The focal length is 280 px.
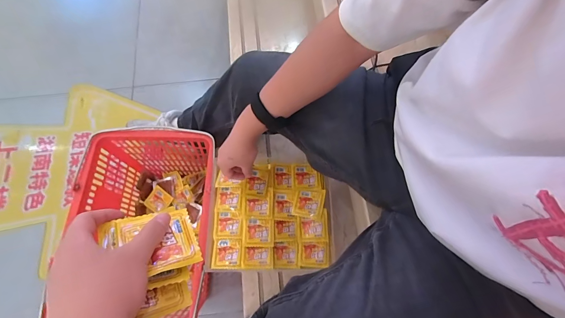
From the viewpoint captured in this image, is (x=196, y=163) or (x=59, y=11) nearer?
(x=196, y=163)

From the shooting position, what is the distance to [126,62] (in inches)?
53.58

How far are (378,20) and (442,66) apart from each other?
0.328ft

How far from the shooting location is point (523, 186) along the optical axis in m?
0.184

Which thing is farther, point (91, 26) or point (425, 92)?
point (91, 26)

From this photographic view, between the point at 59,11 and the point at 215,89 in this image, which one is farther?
the point at 59,11

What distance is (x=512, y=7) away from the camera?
0.670ft

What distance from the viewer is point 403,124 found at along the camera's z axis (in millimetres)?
361

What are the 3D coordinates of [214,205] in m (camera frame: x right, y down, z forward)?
(-0.156, 0.107, 0.647)

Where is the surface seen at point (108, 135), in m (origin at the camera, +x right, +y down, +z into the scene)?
(-0.447, -0.062, 0.727)

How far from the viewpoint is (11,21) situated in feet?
3.771

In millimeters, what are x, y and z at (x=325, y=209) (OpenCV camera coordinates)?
(95, 112, 629)

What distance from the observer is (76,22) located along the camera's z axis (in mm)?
1264

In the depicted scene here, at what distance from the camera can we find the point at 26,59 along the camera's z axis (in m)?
1.144

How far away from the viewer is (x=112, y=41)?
4.367 ft

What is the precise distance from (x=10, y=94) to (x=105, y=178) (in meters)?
0.696

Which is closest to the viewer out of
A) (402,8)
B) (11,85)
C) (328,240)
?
(402,8)

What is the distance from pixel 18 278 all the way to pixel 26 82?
0.728 m

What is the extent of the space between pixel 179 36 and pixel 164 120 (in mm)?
506

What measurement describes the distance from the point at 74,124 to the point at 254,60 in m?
0.836

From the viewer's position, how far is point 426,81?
300 mm

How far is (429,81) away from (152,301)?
343 mm

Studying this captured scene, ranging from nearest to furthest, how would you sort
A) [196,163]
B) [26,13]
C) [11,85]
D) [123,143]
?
1. [123,143]
2. [196,163]
3. [11,85]
4. [26,13]
